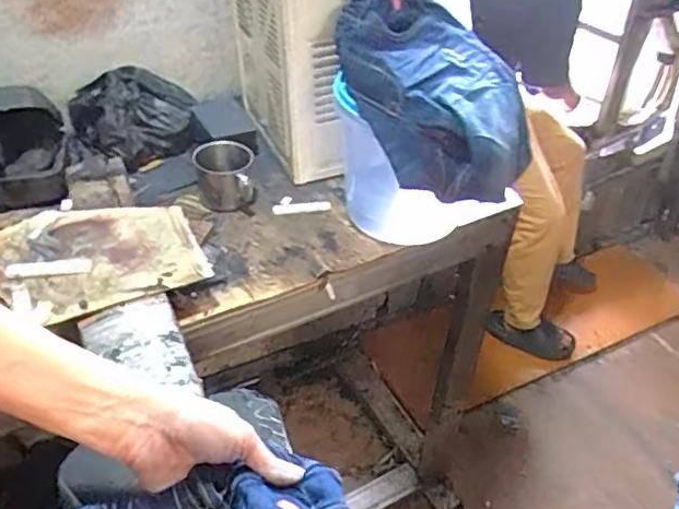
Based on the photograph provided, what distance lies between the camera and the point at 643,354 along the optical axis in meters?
1.813

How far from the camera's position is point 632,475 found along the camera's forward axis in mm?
1521

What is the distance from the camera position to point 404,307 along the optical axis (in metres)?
1.673

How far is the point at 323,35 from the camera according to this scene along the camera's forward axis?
0.780 meters

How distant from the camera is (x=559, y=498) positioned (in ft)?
4.845

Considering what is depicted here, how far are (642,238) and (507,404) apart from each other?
34.51 inches

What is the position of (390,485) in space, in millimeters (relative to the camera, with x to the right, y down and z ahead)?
(123, 551, 1428)

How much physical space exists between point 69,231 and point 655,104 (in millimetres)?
1806

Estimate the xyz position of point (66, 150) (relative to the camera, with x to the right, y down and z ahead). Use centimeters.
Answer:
(-43.1, -16.4, 98.9)

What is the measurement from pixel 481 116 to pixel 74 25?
731 mm

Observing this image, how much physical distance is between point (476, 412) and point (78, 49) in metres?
1.222

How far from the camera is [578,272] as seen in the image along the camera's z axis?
188.9 cm

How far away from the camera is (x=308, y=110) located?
869 mm

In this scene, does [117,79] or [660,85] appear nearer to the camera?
[117,79]

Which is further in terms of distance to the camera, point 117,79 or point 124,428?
point 117,79

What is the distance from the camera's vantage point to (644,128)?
1.855 m

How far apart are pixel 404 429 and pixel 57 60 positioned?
3.580 feet

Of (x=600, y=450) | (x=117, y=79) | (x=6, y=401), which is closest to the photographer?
(x=6, y=401)

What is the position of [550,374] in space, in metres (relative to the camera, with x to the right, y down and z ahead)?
(0.592, 0.336, 1.683)

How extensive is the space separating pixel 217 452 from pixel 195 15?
2.854ft

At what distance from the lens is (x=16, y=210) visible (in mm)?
851

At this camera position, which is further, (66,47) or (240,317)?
(66,47)

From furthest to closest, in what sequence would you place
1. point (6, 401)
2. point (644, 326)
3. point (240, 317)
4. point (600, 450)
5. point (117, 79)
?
1. point (644, 326)
2. point (600, 450)
3. point (117, 79)
4. point (240, 317)
5. point (6, 401)
